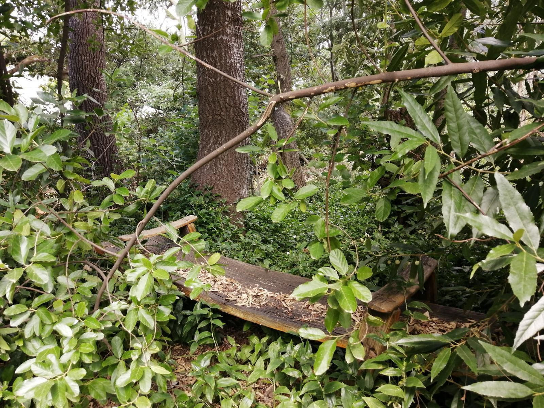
How much distance separates the camera from the wooden slat seat? Round it. Use a full sentence. From where the picture was taken, the wooden slat seat is about 2.1m away.
What's the biggest dimension of the wooden slat seat? Round it. Use a full sentence. The physical length of the wooden slat seat comes to roughly 1.5m.
